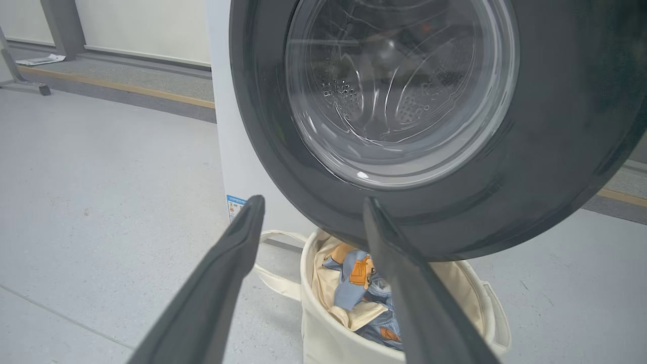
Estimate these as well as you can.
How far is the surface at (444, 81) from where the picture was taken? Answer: 378 mm
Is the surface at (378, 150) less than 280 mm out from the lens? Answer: No
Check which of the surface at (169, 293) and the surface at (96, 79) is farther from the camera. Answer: The surface at (96, 79)
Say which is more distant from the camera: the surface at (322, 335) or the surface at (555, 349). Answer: The surface at (555, 349)
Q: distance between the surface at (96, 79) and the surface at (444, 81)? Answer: 1730 mm
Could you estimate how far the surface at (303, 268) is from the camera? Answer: 398 mm
